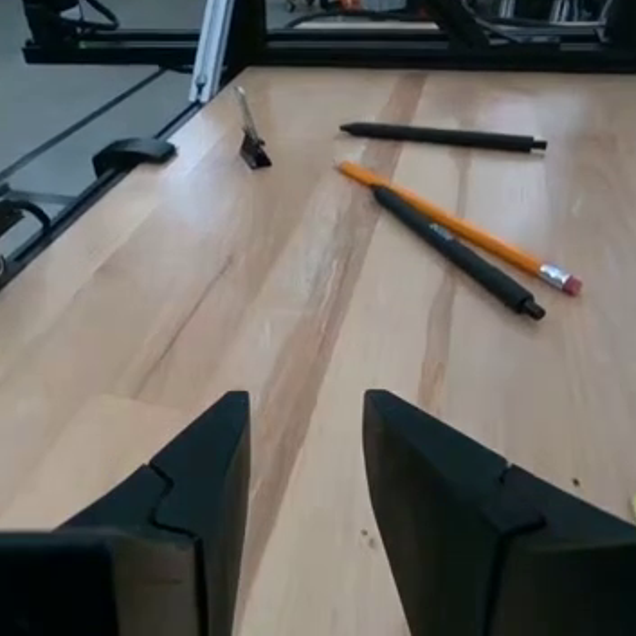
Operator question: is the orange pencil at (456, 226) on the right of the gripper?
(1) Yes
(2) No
1
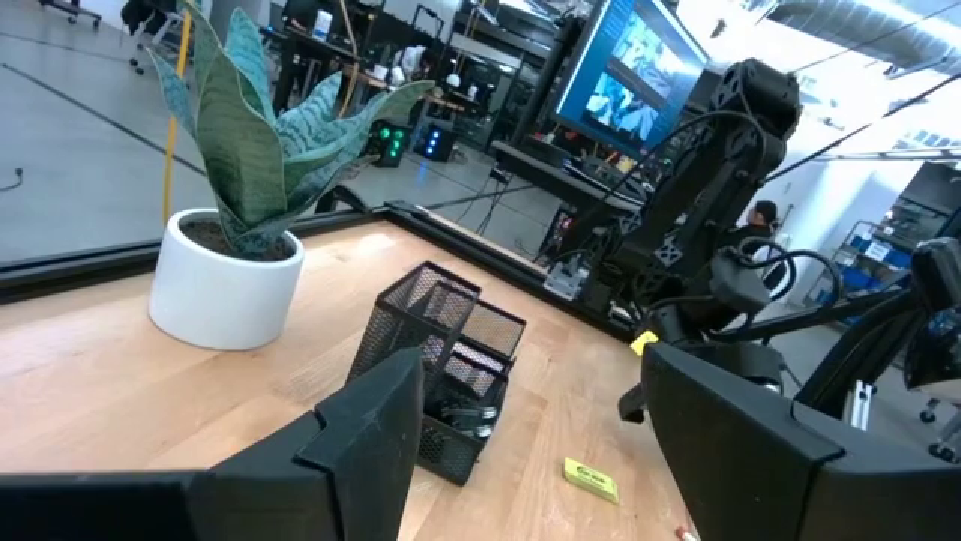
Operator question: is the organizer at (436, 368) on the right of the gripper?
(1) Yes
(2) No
2
